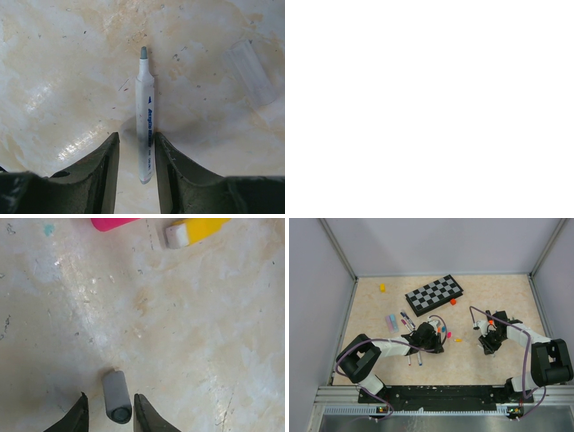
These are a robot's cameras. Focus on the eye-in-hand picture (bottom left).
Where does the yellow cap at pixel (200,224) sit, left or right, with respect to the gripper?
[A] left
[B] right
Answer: B
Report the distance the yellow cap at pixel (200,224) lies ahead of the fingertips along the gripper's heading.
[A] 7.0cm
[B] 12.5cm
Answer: A
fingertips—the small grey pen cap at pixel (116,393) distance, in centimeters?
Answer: 0.9cm.
